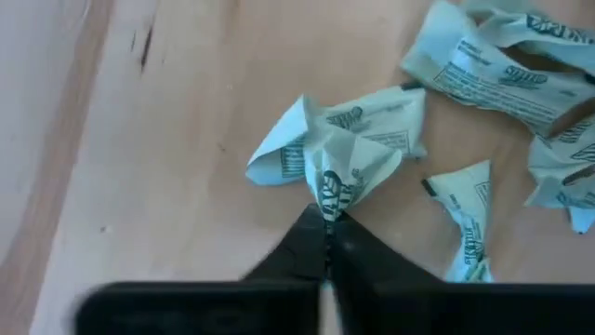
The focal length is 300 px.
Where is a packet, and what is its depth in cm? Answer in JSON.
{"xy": [341, 144], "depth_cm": 9.1}
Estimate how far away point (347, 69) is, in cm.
9.2
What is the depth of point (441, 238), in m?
0.108
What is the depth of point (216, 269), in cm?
10.4
